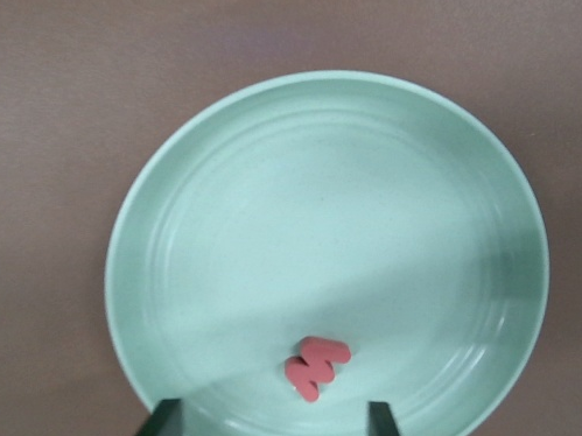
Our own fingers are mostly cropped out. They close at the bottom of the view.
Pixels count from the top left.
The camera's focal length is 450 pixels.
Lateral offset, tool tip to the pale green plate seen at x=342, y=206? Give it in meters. right: 0.028 m
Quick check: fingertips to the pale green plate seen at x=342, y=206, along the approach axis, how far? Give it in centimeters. about 5.6 cm
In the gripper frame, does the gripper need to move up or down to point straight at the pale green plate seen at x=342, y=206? up
